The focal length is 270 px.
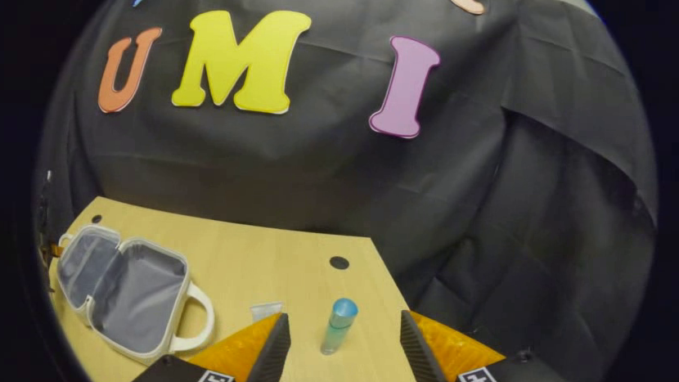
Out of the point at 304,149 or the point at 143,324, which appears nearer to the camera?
the point at 143,324

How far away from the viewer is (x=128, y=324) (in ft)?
0.934

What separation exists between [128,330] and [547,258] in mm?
1079

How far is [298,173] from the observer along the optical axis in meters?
0.728

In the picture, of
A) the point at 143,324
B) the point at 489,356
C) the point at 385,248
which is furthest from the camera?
the point at 385,248

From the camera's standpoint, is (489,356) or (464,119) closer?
(489,356)

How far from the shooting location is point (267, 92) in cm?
62.6

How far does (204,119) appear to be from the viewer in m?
0.627

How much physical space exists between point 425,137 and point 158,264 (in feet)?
2.568

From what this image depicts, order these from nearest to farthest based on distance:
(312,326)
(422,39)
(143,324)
(143,324), (312,326), (422,39)

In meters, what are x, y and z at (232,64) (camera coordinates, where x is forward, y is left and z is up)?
(0.580, 0.266, 0.377)

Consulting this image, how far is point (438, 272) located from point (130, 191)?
1.165 metres

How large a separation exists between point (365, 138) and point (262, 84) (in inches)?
12.51

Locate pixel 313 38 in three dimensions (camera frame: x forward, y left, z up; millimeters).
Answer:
(586, 64, 446)

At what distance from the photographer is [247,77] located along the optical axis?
0.599 metres

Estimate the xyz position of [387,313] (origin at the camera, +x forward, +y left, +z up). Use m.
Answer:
(0.567, -0.115, -0.324)

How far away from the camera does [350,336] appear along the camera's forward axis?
476mm

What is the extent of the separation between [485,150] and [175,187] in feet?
3.222

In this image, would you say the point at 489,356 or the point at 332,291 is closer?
the point at 489,356

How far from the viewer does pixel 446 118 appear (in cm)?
75.1

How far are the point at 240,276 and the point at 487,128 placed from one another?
0.901m

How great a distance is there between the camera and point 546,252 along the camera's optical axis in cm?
65.2

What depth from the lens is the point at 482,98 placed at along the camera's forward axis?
2.456ft
